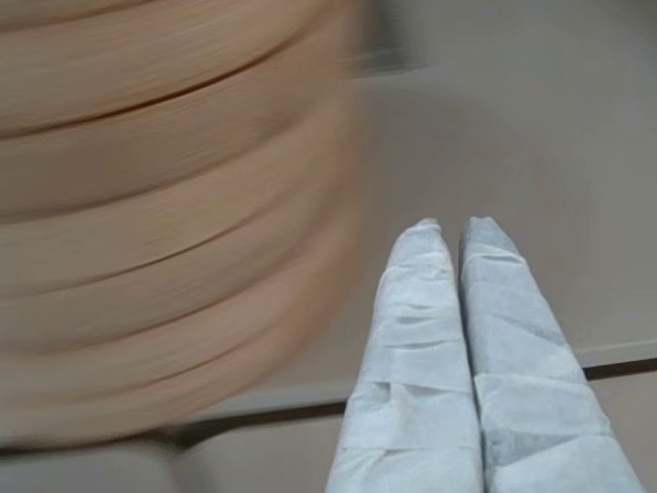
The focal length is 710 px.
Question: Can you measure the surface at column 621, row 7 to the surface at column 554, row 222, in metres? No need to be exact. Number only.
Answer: 0.29

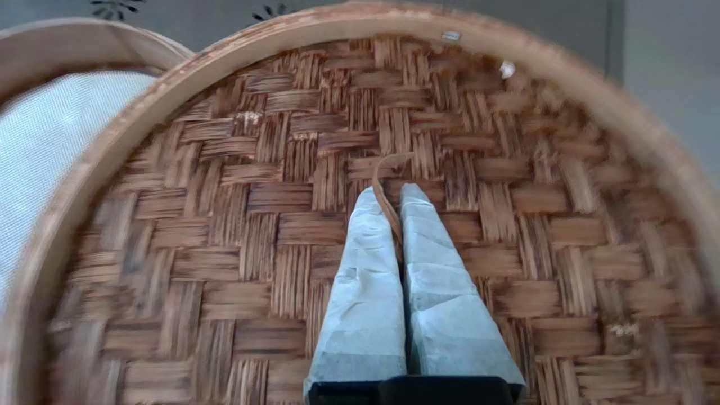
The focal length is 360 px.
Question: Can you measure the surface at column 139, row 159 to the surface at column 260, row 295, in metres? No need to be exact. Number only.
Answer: 0.09

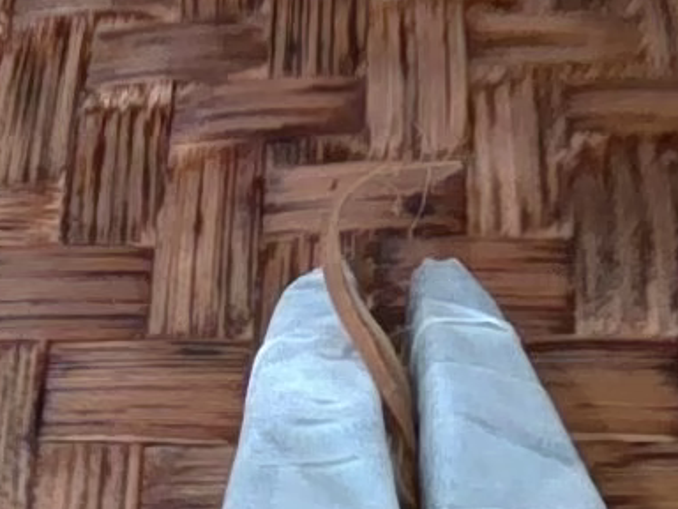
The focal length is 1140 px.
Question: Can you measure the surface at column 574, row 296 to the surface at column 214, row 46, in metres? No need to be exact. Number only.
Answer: 0.07

